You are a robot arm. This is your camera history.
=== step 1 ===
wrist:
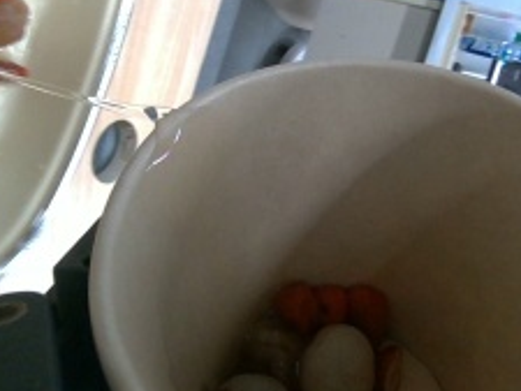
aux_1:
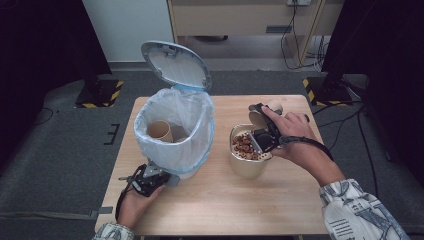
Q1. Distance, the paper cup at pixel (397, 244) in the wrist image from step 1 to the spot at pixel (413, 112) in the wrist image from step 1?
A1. Around 1.5 inches, point to point.

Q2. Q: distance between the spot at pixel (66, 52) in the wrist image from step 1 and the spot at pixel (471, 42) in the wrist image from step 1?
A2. Straight line: 59.6 inches.

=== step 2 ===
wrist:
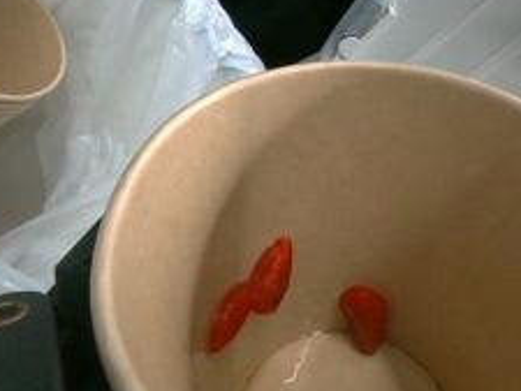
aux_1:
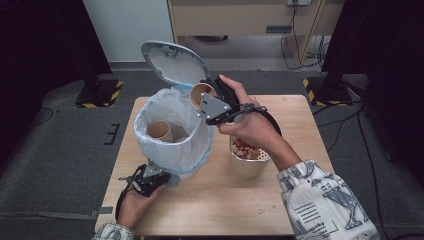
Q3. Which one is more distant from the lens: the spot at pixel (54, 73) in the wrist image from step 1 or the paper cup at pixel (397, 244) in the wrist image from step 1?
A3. The farther one is the spot at pixel (54, 73) in the wrist image from step 1.

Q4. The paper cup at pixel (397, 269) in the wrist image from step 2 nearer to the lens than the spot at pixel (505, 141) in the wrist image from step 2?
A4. nope

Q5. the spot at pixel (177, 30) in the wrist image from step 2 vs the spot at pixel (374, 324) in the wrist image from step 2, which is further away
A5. My answer is the spot at pixel (177, 30) in the wrist image from step 2.

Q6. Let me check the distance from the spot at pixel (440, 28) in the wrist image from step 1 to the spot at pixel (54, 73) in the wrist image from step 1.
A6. Estimated: 53.4 inches.

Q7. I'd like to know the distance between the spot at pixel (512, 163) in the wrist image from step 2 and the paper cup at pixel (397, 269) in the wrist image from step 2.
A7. About 1.8 inches apart.

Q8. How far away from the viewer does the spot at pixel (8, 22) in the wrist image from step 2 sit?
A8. Maybe 10.5 inches.

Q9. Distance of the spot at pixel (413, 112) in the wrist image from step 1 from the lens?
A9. Roughly 3.7 inches.

